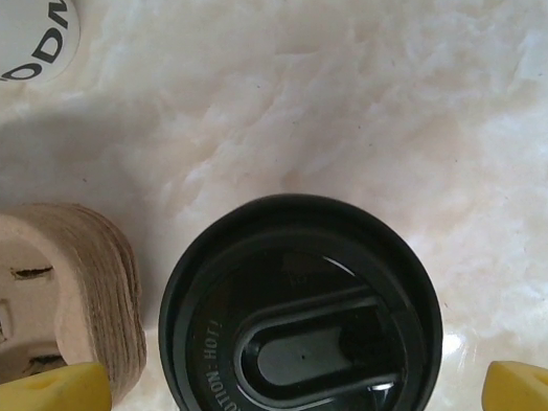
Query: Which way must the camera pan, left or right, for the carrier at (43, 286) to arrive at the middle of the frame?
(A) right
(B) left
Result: (B) left
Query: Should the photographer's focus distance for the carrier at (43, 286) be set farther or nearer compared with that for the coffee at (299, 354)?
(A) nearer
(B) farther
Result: (B) farther
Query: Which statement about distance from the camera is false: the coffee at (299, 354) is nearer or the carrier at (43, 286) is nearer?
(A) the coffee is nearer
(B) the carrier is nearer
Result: (B) the carrier is nearer
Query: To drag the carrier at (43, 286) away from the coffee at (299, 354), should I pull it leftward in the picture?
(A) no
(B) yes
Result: (B) yes
